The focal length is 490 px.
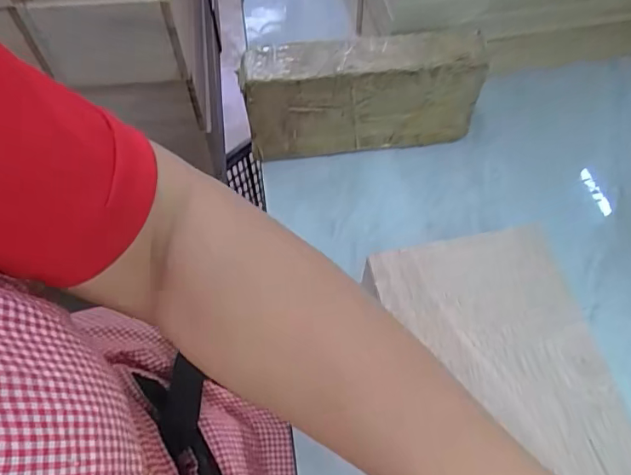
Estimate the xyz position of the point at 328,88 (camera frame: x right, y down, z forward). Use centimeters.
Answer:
(1.1, -12.4, 41.1)

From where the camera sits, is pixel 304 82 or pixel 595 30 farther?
pixel 595 30

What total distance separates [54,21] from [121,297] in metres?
0.32

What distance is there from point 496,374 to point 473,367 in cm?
1.4

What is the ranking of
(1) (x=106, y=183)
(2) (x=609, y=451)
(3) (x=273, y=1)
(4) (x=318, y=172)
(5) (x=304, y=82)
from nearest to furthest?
(1) (x=106, y=183), (2) (x=609, y=451), (5) (x=304, y=82), (4) (x=318, y=172), (3) (x=273, y=1)

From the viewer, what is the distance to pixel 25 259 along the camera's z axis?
18.7 centimetres

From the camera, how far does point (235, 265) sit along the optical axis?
0.705ft

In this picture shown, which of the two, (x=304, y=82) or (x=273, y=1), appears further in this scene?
(x=273, y=1)

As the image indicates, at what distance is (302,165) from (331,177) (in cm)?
3.3

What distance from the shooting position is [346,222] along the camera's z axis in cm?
46.5

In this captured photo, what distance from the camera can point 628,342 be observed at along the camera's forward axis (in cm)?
40.2

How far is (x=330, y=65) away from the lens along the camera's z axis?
16.10 inches

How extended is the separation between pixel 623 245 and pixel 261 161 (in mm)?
349

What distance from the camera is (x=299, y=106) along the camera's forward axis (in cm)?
42.7

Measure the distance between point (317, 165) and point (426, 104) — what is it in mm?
115

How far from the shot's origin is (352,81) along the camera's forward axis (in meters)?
0.41

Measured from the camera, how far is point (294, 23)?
69.8cm

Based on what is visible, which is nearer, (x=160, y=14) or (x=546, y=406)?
(x=546, y=406)

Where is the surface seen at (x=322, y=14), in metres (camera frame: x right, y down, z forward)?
(0.009, -0.309, 0.683)

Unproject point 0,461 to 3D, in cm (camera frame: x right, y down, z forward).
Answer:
(-9.0, 6.4, 14.0)

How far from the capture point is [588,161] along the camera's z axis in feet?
1.63

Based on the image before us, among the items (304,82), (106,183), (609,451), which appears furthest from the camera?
(304,82)
